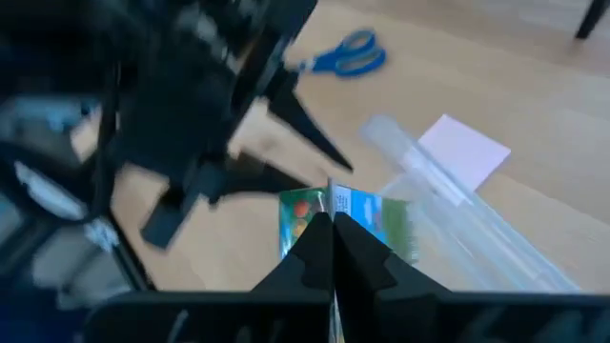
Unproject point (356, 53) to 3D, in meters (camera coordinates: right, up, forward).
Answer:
(0.073, 0.161, 0.422)

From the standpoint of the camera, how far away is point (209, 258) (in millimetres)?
369

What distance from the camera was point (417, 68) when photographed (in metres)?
0.387

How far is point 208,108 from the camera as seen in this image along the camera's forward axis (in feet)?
0.417

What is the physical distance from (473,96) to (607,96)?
11.4 centimetres

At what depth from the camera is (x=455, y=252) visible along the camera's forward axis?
0.917 feet

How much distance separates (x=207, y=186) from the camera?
0.613ft

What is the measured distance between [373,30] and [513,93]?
208mm

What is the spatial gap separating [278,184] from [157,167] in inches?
3.32

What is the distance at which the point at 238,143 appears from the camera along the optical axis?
43.8cm

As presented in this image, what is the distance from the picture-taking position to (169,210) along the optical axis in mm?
186

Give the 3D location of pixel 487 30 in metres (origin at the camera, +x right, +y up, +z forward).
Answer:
(0.225, 0.172, 0.376)

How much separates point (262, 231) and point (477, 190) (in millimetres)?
230

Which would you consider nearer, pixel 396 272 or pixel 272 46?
pixel 396 272

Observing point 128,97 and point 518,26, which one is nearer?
point 128,97

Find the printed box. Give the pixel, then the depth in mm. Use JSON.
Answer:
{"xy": [328, 202], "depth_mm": 118}

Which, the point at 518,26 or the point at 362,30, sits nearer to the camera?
the point at 518,26

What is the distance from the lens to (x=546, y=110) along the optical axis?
1.010 feet
